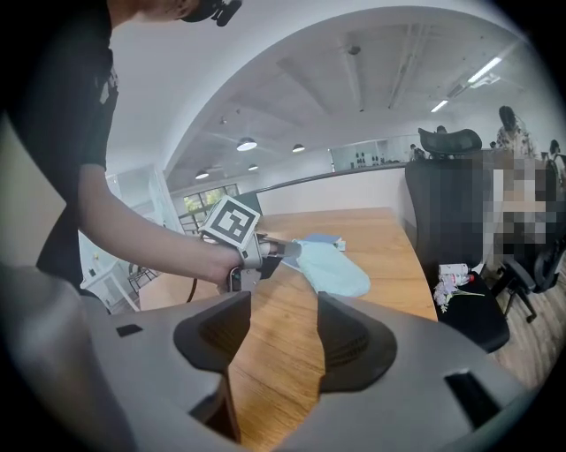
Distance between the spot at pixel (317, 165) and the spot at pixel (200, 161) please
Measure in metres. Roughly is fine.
4.5m
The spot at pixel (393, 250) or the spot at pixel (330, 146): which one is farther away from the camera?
the spot at pixel (330, 146)
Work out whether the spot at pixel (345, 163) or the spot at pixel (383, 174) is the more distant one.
the spot at pixel (345, 163)
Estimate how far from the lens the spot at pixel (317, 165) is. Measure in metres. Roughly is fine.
5.1m
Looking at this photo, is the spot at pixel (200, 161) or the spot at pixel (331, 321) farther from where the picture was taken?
the spot at pixel (200, 161)
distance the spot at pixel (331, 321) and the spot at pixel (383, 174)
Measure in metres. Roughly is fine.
0.8m
